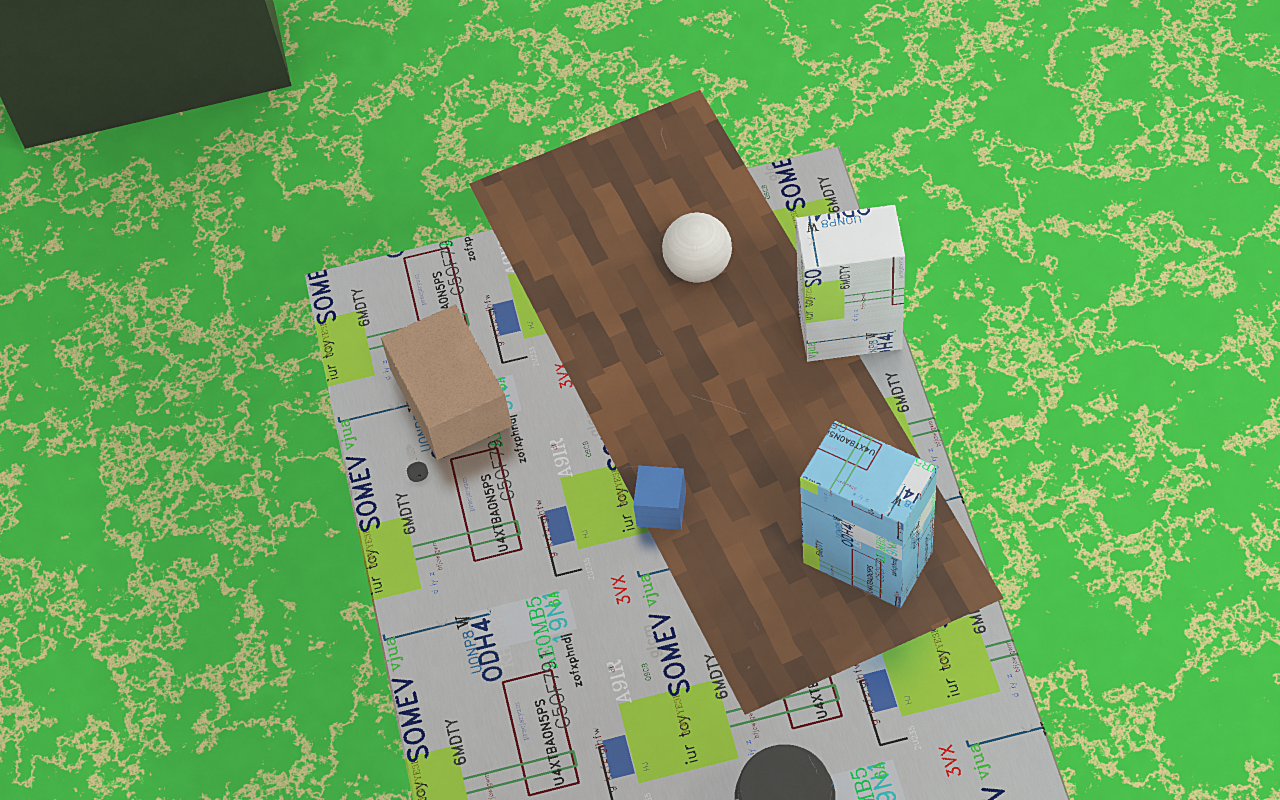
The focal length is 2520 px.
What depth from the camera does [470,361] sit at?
91.93 inches

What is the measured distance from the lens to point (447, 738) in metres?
2.207

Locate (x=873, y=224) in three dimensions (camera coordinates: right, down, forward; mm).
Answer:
(210, -157, 2261)

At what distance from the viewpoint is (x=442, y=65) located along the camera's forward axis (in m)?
3.619

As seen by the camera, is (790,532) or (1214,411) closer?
(790,532)

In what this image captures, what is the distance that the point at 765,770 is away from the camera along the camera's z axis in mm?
2037

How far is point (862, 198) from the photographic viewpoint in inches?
135.68

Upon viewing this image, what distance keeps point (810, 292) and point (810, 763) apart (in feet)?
1.503

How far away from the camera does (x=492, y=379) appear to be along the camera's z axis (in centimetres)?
232.3

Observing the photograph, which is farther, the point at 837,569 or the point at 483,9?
the point at 483,9

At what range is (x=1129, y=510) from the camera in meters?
3.172

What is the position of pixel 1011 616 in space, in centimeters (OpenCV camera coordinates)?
(45.8, 26.7, 310.9)

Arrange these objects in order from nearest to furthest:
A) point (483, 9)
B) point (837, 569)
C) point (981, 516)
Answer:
point (837, 569) → point (981, 516) → point (483, 9)

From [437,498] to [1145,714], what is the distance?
3.598ft

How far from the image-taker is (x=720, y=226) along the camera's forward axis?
2.397m

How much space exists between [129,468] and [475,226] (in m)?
0.575

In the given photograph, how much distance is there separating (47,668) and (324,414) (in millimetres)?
485

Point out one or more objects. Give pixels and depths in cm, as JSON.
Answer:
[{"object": "box", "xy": [868, 513], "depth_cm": 212.0}]
